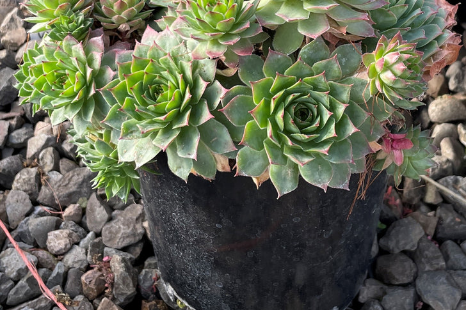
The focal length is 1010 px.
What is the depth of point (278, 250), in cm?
68.3
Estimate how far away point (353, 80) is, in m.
0.605
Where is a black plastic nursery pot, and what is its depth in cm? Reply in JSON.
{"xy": [260, 250], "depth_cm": 68.1}
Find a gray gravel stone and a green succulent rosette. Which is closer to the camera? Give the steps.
Gray gravel stone: pixel (123, 279), depth ≈ 81.2 cm
Green succulent rosette: pixel (304, 116), depth ≈ 60.0 cm
Compare the depths: 60.0 < 81.2
Closer: green succulent rosette
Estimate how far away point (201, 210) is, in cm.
66.7
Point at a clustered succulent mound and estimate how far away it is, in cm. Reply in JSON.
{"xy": [248, 33], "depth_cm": 60.3}
